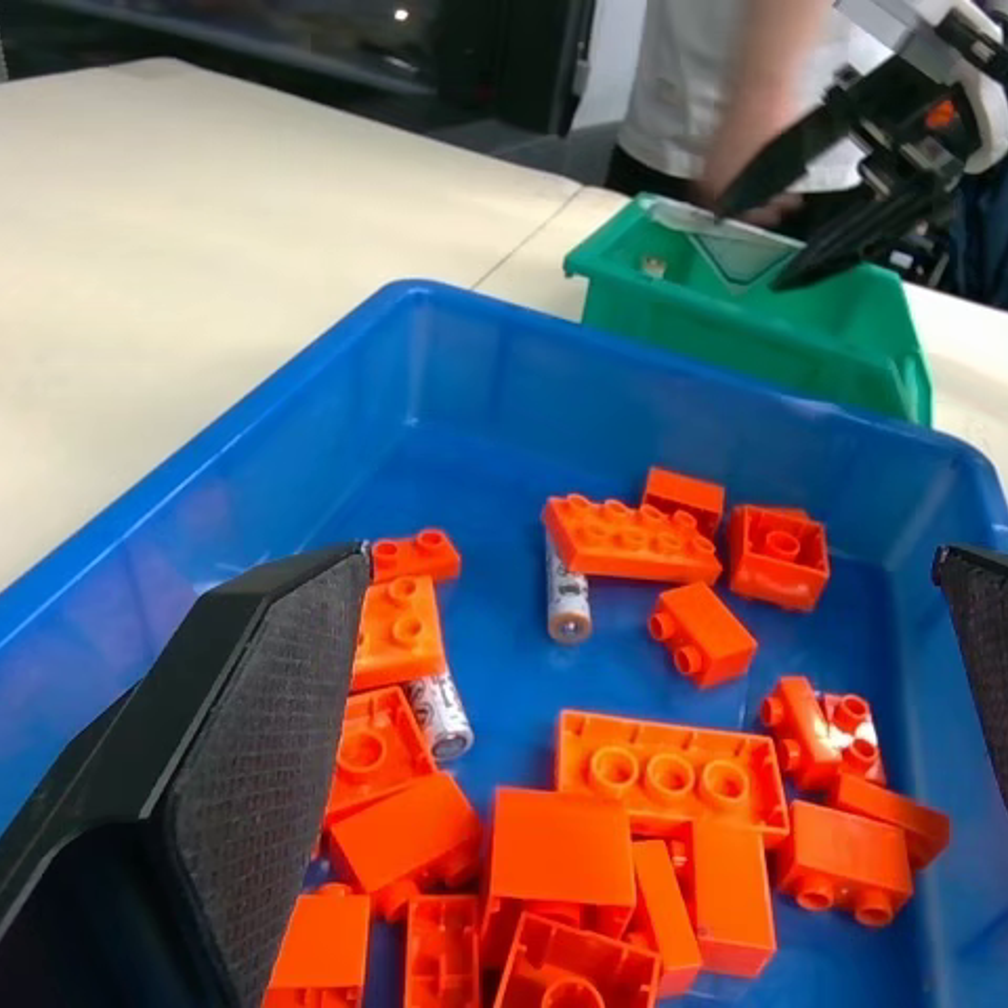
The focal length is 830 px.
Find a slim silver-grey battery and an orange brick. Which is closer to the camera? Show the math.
Slim silver-grey battery: pixel (437, 704), depth ≈ 21.8 cm
Orange brick: pixel (614, 540), depth ≈ 28.0 cm
Compare the depths: 21.8 < 28.0
Closer to the camera: slim silver-grey battery
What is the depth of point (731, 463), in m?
0.325
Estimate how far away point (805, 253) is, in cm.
38.2
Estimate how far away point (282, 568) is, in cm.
8.7
